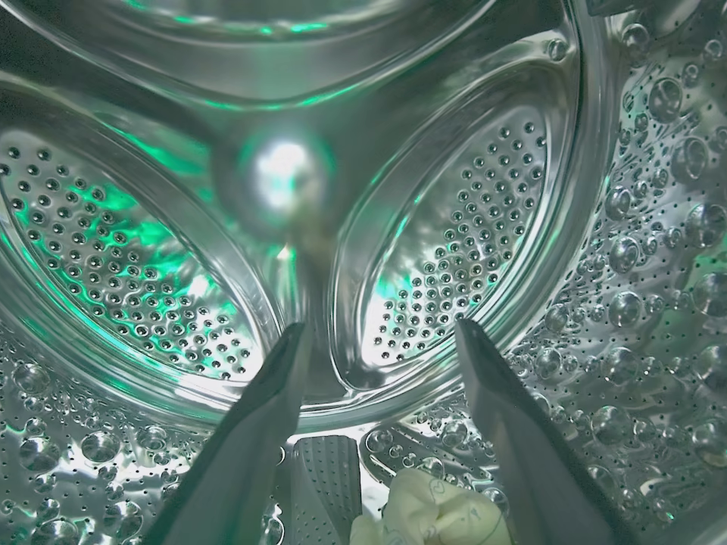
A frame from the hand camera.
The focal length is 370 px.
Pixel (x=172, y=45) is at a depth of 23.2 cm.
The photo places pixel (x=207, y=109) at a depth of 25.6 cm.
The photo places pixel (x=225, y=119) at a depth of 25.9 cm.
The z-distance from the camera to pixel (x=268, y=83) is 25.0 cm.
